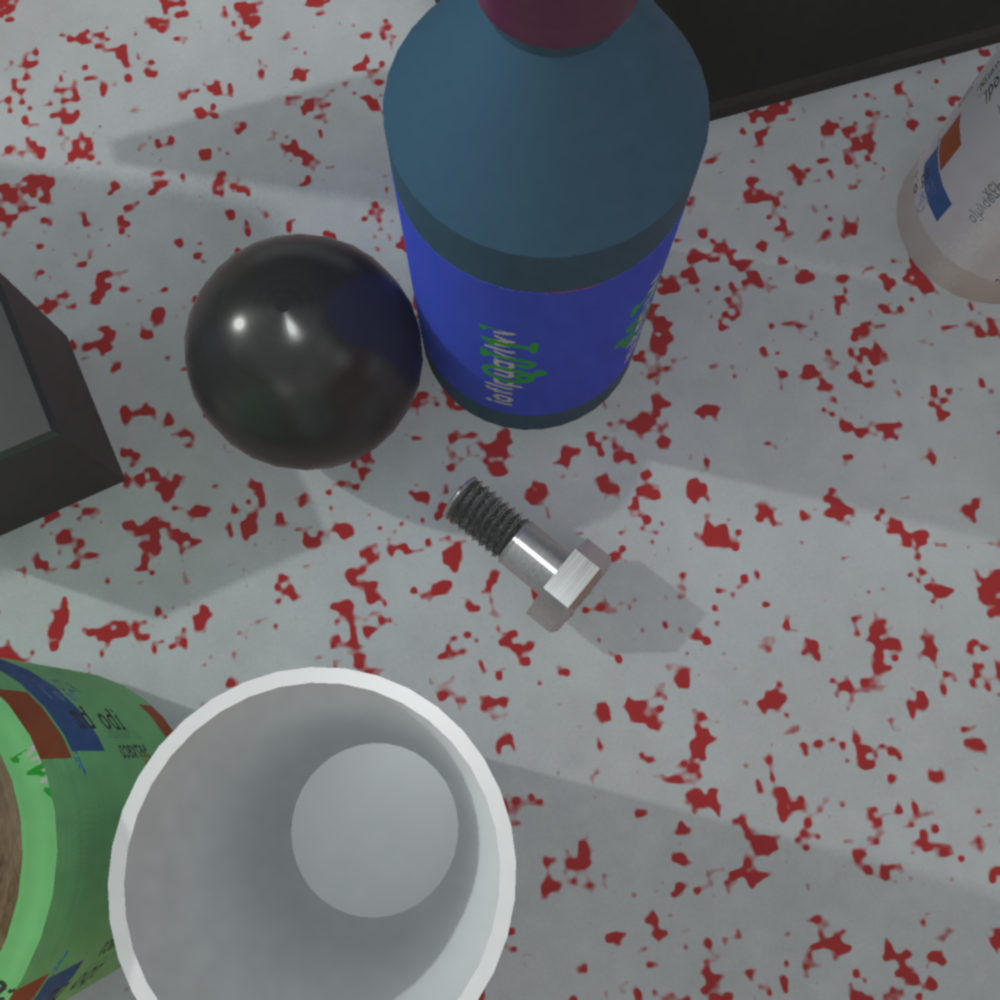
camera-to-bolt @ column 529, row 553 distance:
30 centimeters
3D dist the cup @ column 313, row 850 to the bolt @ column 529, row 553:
10 centimeters
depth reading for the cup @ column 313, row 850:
30 centimeters
